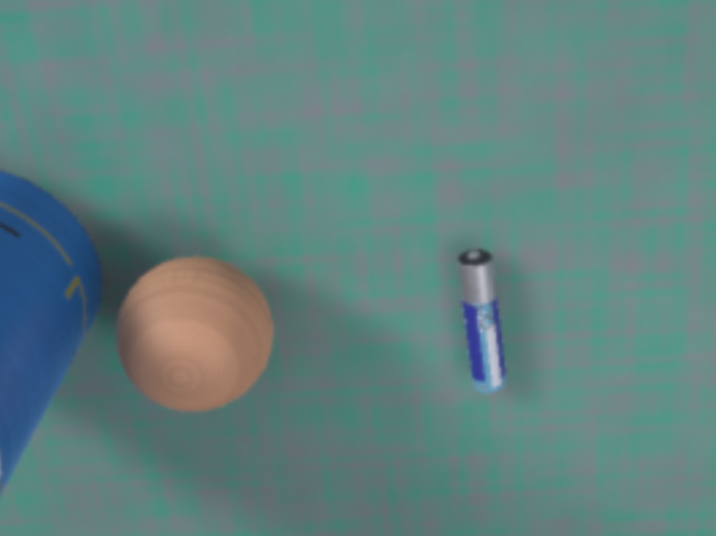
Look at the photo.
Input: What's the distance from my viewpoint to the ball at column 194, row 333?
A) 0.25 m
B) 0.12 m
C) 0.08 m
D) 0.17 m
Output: A
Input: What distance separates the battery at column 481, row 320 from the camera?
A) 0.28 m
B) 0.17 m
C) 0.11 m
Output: A
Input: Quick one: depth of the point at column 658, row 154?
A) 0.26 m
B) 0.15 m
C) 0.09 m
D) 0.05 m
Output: A
